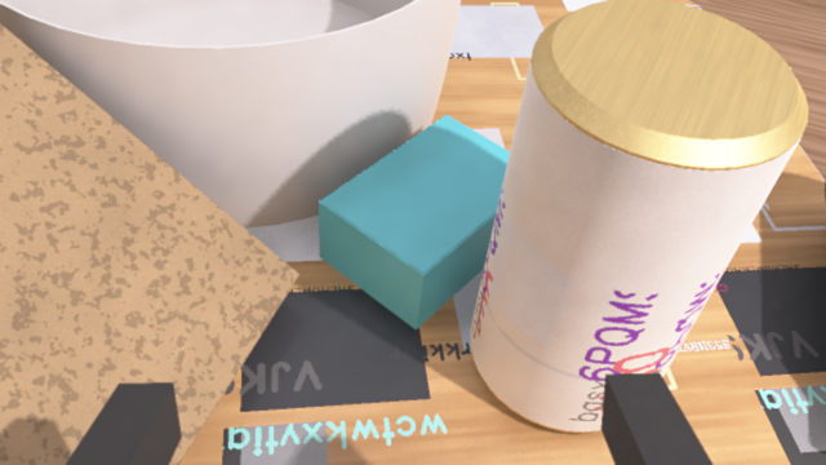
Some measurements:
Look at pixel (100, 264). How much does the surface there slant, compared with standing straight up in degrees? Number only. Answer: 54
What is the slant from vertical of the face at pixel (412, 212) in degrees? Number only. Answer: 90
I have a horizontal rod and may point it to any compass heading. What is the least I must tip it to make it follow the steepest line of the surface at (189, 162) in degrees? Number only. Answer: 86
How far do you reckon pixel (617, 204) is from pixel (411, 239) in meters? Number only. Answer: 0.098
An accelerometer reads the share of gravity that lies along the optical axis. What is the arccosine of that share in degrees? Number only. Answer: 44
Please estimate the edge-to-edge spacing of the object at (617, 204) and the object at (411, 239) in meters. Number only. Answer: 0.011
